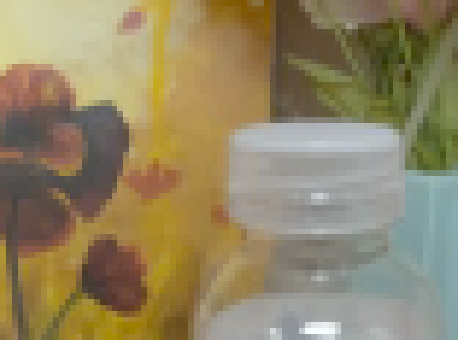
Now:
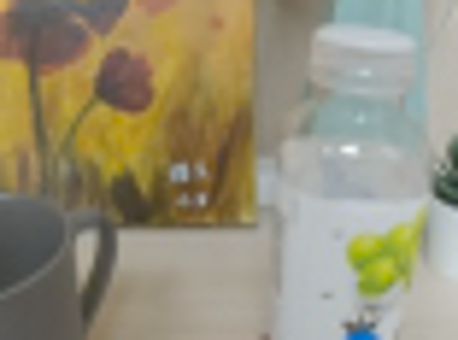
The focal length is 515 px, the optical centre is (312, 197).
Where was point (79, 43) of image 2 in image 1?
[61, 225]
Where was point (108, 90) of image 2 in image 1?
[95, 284]
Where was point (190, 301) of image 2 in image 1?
out of view
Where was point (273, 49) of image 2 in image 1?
hidden
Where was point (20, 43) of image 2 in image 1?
out of view
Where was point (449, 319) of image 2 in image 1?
out of view
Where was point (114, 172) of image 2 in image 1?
out of view
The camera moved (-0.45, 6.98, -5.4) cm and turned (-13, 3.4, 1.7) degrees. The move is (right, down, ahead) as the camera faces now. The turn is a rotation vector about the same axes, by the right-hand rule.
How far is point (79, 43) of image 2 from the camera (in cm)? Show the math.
Match in image 1: (61, 225)
Lens distortion: too large to triangulate
Depth: about 33.9 cm
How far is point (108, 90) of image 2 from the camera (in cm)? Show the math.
Match in image 1: (95, 284)
Lens distortion: too large to triangulate
Depth: about 35.1 cm
